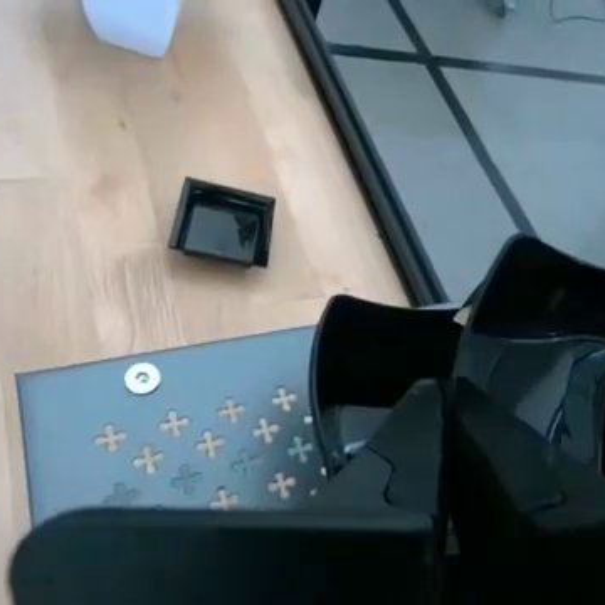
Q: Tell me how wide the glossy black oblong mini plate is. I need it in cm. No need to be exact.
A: 6 centimetres
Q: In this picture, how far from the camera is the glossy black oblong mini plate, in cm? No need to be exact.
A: 37 centimetres
